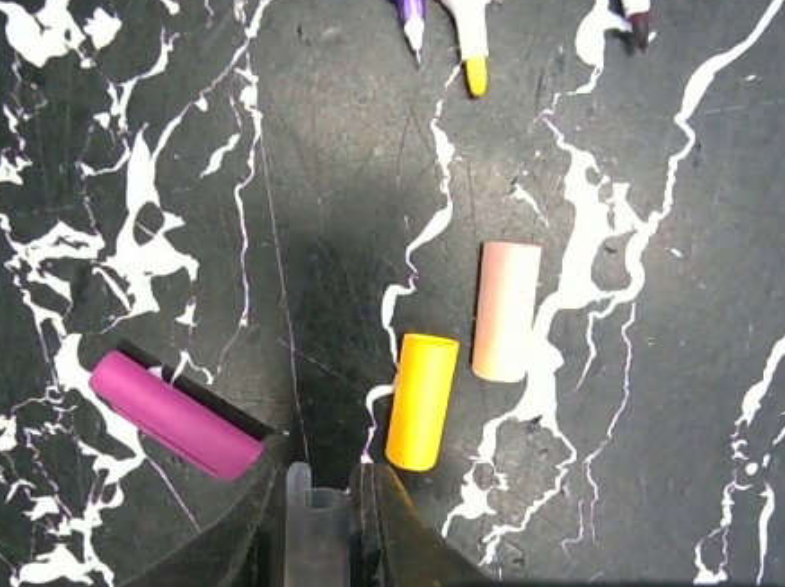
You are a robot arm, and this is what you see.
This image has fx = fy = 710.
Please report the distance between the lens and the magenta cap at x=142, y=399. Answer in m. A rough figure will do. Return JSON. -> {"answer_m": 0.16}
